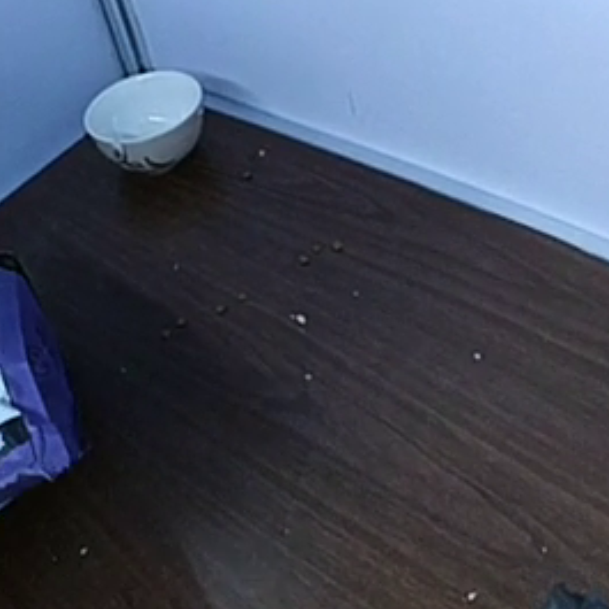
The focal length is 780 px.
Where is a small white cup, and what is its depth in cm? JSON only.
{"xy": [159, 99], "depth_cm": 78.2}
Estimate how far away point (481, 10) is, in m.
0.55
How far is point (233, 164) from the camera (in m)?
0.75
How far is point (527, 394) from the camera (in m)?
0.50
